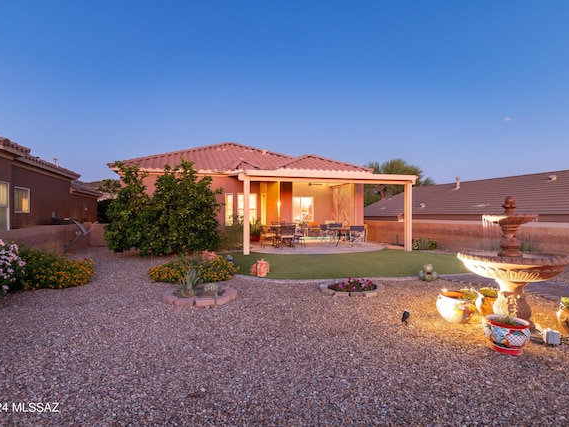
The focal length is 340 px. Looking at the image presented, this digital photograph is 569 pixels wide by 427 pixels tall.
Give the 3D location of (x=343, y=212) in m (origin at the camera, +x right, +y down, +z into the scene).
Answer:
(3.21, -0.05, 18.18)

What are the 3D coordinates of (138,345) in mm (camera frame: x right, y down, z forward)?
(-1867, 1690, 4336)

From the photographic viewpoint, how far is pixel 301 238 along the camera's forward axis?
1649 cm

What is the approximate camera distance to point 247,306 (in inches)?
239

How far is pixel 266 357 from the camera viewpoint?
397cm

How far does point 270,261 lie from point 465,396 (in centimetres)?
815

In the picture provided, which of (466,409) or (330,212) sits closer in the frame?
(466,409)

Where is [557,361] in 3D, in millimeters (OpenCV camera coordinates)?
(3157, 1712, 3809)

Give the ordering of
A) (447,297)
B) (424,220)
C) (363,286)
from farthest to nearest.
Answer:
(424,220) → (363,286) → (447,297)

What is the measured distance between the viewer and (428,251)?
47.6ft

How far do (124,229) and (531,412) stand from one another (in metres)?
11.4

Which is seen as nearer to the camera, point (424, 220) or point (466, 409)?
point (466, 409)

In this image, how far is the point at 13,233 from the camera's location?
9.48 m

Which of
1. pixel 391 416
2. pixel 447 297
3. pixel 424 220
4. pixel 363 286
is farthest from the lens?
pixel 424 220

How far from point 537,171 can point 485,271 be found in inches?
617

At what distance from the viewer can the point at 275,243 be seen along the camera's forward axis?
47.8ft

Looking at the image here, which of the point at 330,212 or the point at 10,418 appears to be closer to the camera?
the point at 10,418

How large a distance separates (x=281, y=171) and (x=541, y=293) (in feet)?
28.2

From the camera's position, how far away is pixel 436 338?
4563mm

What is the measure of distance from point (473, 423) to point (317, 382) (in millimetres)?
1372

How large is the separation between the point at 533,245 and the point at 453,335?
9.23m

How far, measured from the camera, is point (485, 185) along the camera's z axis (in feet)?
59.4

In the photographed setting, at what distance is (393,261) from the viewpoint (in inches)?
437
